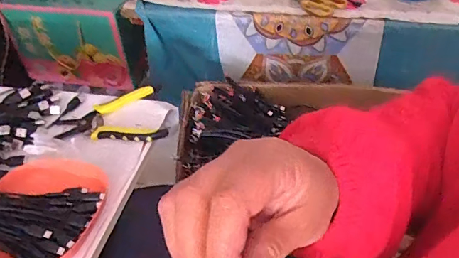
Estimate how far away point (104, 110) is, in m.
0.59
